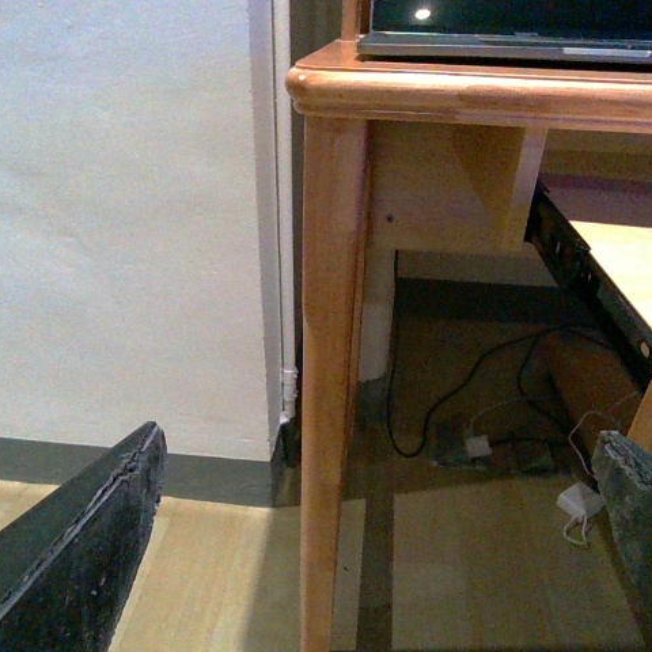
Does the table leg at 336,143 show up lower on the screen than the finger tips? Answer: No.
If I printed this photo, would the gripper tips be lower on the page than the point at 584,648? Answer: No.
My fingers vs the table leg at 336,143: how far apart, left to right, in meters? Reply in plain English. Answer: I'd say 0.005 m to the left.
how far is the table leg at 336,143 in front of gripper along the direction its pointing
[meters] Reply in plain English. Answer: Estimated 0.274 m.
